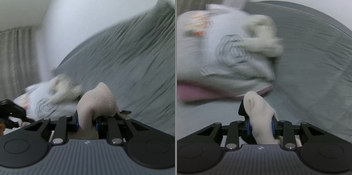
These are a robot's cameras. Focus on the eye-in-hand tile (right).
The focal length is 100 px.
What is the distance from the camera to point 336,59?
0.370m

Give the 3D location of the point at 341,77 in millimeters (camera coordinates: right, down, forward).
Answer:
(350, -51, 355)

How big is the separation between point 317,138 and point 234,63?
13.75 inches

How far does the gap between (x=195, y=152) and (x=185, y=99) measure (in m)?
0.330

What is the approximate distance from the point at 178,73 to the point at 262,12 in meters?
0.844

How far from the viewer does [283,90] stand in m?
0.534

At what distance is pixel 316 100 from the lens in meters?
0.412

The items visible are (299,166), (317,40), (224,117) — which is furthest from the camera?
(317,40)

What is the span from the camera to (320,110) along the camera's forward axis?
0.396m

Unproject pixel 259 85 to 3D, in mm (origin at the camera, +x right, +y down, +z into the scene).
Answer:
(-24, -7, 477)

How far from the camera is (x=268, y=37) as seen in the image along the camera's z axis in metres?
0.415

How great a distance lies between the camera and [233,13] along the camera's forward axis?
0.404 meters

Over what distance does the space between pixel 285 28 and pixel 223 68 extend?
0.479 m

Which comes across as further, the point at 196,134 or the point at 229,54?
the point at 229,54

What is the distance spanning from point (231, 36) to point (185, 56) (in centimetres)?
19.1

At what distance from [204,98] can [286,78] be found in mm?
401

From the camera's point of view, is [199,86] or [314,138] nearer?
[314,138]

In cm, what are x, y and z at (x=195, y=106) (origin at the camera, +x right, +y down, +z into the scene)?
(-26.9, 7.1, 31.8)

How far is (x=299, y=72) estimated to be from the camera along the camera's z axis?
1.570ft

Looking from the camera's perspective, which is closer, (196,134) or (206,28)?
(196,134)

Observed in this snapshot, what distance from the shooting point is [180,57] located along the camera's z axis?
24.8 centimetres

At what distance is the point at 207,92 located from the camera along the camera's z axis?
33.0cm

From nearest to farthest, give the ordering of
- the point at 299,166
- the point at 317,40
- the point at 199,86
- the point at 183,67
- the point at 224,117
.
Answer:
the point at 299,166 → the point at 183,67 → the point at 199,86 → the point at 224,117 → the point at 317,40
